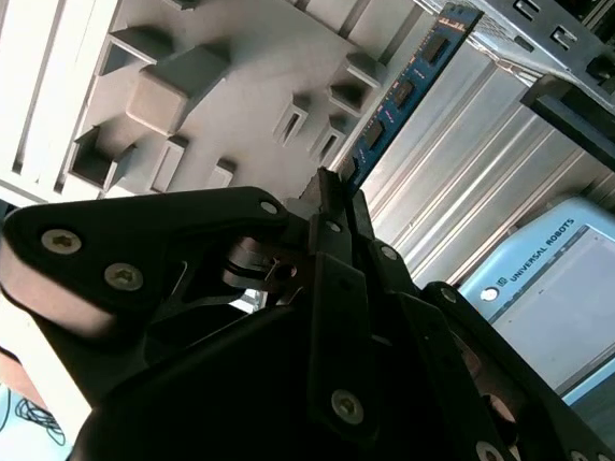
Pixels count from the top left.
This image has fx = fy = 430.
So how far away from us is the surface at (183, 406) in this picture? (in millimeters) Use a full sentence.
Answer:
From the viewpoint of this photo, the surface at (183, 406) is 62 mm away.
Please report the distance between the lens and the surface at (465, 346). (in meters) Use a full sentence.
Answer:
The surface at (465, 346) lies at roughly 0.108 m from the camera.
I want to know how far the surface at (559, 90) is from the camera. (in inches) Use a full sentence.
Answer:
Relative to the camera, the surface at (559, 90) sits at a depth of 8.5 in.
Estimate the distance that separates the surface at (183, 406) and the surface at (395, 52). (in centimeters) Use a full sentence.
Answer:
The Euclidean distance from the surface at (183, 406) to the surface at (395, 52) measures 34.0 cm.
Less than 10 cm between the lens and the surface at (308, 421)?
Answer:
Yes
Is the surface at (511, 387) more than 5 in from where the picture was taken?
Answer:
No
